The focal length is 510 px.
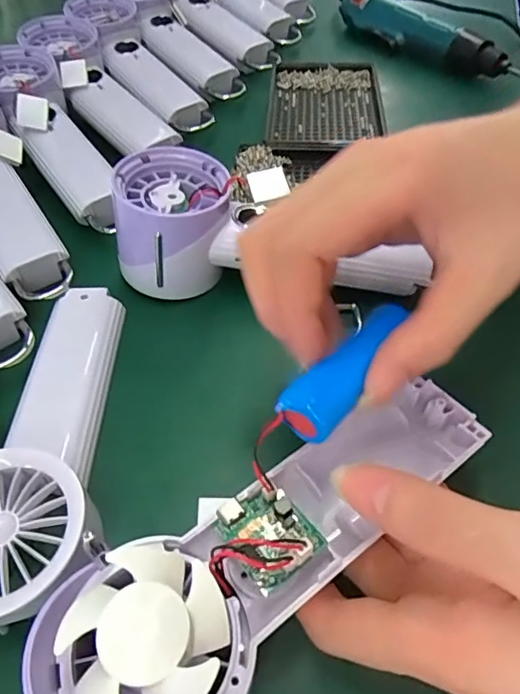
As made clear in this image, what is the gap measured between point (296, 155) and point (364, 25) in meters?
0.275

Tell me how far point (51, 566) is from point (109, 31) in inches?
17.31

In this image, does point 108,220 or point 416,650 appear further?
point 108,220

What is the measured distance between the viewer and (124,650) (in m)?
0.141

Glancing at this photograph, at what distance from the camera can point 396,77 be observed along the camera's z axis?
515mm

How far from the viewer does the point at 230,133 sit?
17.55 inches

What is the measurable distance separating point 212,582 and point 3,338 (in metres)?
0.183

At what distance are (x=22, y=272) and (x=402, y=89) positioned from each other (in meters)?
0.415

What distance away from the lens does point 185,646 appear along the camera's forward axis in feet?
0.467

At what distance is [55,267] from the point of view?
0.297 m

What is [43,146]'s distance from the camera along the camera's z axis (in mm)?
354

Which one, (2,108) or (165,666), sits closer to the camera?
(165,666)

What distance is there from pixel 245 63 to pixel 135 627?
49.8 centimetres

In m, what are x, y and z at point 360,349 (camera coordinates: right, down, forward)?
(0.036, 0.001, 0.189)

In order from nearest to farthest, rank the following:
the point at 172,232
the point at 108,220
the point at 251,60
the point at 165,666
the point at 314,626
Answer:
1. the point at 165,666
2. the point at 314,626
3. the point at 172,232
4. the point at 108,220
5. the point at 251,60

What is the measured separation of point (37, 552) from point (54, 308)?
0.462 feet

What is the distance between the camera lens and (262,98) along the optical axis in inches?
18.29

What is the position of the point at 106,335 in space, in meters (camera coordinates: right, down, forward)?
(-0.081, -0.006, 0.268)

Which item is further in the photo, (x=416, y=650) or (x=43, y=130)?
(x=43, y=130)

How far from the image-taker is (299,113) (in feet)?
1.388

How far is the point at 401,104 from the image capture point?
0.515 m

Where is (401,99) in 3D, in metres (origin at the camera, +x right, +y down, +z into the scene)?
(0.140, -0.246, 0.514)

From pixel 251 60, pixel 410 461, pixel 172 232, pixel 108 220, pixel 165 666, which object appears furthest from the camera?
pixel 251 60
